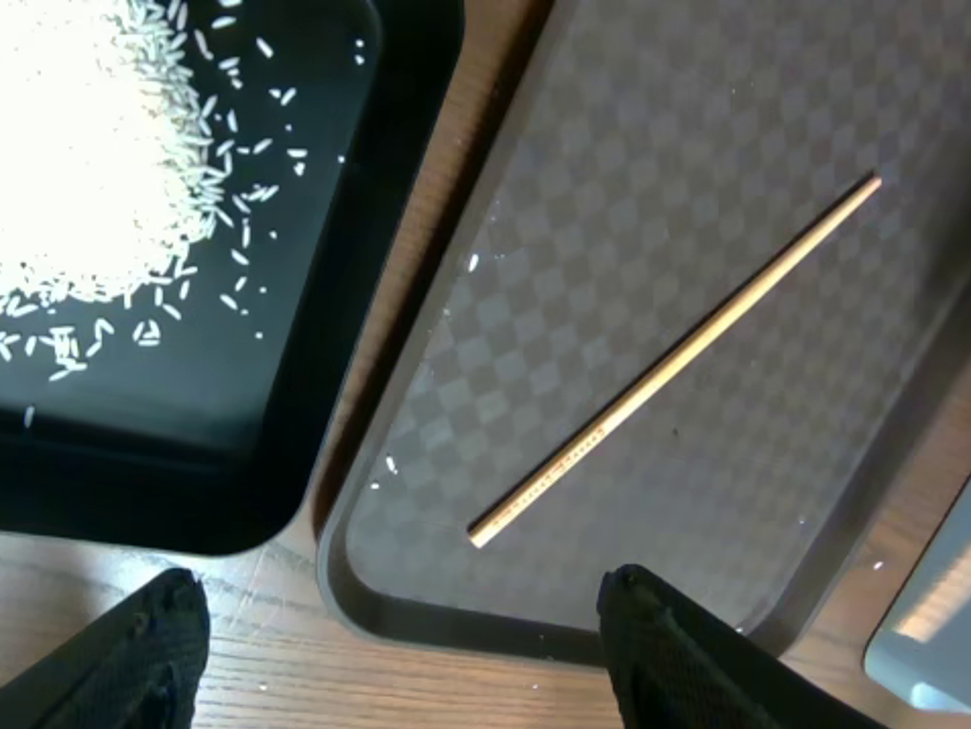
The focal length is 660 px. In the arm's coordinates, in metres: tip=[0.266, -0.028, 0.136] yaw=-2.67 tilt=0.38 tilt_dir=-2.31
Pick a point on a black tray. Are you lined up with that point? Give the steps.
Black tray: at (159, 459)
Going straight down, the gripper lands at: (246, 336)
Error right in the picture ≈ -0.033 m
Error up in the picture ≈ -0.042 m
Picture right, in the arm's axes = (cos(yaw), sin(yaw)) = (cos(-2.67), sin(-2.67)) = (-0.891, -0.454)
Picture up, in the arm's axes = (-sin(yaw), cos(yaw)) = (0.454, -0.891)
Move = error right × picture right + error up × picture up = -0.033 × (-0.891, -0.454) + (-0.042) × (0.454, -0.891) = (0.010, 0.052) m
Goal = tip + move = (0.266, -0.028) + (0.010, 0.052) = (0.276, 0.024) m
Length of the move = √(0.010² + 0.052²) = 0.053 m
Lined up (within 0.02 m)? 0.053 ≥ 0.02, so no
